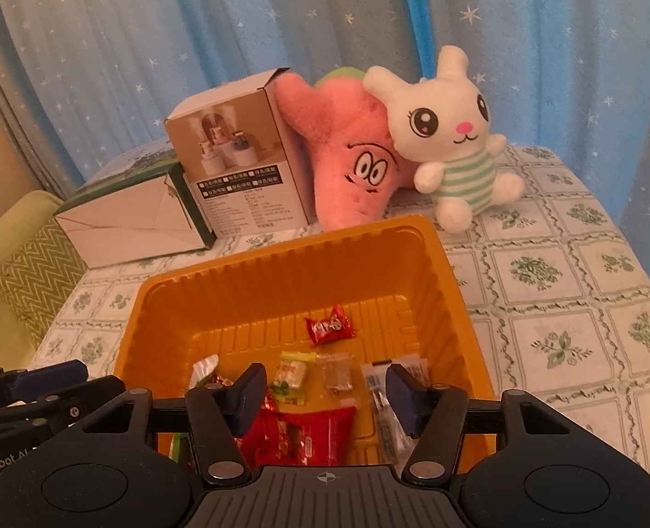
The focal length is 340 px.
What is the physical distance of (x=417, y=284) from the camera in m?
0.266

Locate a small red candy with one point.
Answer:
[330,327]

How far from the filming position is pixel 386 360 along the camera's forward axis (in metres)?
0.260

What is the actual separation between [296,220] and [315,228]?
0.026 meters

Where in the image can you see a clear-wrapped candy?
(337, 371)

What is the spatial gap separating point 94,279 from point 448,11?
68.6 cm

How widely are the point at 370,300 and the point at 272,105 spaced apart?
0.226 meters

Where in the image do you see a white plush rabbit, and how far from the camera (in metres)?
[451,133], 0.300 metres

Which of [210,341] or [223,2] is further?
[223,2]

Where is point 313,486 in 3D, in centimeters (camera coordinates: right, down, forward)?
(-0.2, 3.8, 5.0)

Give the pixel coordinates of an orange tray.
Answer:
(281, 256)

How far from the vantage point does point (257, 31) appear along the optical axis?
0.529m

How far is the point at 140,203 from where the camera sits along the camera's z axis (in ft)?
1.327

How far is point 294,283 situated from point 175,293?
0.384 feet

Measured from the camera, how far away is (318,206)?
1.267 ft

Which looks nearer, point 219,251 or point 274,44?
point 219,251

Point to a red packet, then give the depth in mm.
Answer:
(304,435), 206 mm

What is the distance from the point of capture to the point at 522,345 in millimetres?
239

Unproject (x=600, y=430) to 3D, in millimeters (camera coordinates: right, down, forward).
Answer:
(203, 117, 167)

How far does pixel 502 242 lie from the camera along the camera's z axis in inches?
12.84

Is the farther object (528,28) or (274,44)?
(274,44)

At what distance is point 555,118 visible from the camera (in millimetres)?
458

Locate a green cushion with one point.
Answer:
[29,270]
